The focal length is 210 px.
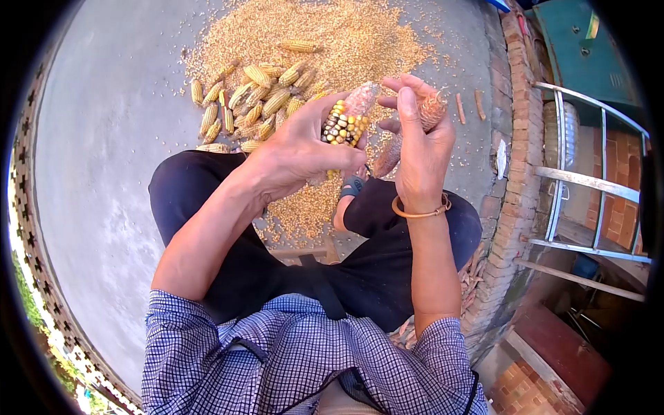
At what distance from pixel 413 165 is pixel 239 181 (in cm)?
16.1

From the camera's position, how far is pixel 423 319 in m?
0.30

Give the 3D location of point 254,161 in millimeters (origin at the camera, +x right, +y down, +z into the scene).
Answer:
(-68, -37, 172)

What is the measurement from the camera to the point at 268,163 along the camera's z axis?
170 mm

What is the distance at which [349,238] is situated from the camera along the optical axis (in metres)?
0.79

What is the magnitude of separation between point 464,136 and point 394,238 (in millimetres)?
669

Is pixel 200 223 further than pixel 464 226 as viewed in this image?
No

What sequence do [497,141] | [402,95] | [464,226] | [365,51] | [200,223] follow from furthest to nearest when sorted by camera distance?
[497,141], [365,51], [464,226], [200,223], [402,95]

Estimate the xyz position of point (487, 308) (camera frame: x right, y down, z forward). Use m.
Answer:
(0.921, 0.615, 0.910)

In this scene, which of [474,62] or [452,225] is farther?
[474,62]

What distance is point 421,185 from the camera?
0.621 ft

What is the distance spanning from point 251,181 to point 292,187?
0.04m

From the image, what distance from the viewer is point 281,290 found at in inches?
14.09

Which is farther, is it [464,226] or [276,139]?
[464,226]

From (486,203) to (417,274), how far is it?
842mm

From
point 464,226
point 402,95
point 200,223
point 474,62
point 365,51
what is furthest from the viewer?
point 474,62

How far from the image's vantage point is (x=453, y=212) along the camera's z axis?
299 mm

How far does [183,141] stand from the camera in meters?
0.60

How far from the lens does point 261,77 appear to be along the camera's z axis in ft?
1.67

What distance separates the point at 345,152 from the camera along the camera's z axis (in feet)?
0.58

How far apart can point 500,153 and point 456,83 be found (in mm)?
416

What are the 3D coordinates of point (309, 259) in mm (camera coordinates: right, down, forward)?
(-48, 111, 431)

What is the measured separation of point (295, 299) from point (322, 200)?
440 millimetres
